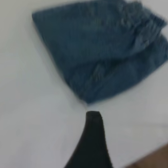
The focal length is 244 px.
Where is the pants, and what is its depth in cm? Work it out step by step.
Location: (99, 44)
Edge pixels: (55, 63), (154, 13)
Apparent span = sqrt((154 - 55)^2 + (63 - 13)^2) = 111 px
Physical span: about 24.6 cm
Depth = focal length * physical span / apparent span = 244 * 24.6 / 111 = 54.1 cm
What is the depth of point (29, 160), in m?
0.454
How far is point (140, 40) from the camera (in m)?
0.531
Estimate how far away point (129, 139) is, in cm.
49.3
